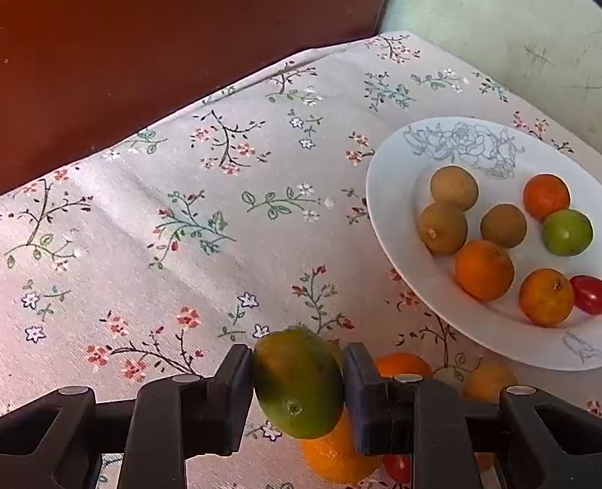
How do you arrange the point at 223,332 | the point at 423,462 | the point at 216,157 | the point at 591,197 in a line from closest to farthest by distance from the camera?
the point at 423,462 < the point at 223,332 < the point at 216,157 < the point at 591,197

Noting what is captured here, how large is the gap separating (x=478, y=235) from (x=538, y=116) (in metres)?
0.169

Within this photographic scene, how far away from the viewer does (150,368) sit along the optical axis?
0.693ft

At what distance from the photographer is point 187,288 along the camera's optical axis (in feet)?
0.793

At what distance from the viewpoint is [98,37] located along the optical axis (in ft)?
0.820

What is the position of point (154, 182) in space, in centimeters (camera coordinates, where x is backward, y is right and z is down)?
(-28.0, -8.2, -3.4)

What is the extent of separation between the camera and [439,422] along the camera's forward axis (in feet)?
0.282

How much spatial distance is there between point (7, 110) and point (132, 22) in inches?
3.36

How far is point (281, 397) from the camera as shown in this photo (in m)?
0.138

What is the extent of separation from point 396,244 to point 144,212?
0.438 ft

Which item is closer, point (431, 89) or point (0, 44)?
point (0, 44)

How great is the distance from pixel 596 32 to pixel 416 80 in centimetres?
15.8

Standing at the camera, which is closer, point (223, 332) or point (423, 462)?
point (423, 462)

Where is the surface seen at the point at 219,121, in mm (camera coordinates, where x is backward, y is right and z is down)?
(-323, -52, -78)

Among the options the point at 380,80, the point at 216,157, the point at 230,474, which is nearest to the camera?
the point at 230,474

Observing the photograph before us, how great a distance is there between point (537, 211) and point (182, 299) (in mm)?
224

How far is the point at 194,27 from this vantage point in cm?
29.8

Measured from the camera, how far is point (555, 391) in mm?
238

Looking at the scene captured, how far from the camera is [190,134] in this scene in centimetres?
30.9

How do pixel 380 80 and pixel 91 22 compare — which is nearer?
pixel 91 22

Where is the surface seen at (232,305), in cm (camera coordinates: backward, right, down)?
(-24.1, -3.2, 2.9)

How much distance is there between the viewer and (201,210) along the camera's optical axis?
0.275 metres
